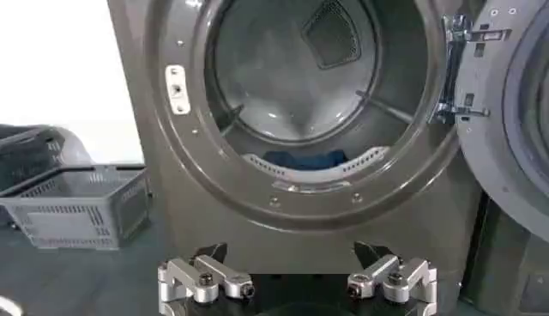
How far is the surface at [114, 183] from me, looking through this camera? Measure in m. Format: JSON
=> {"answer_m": 0.653}
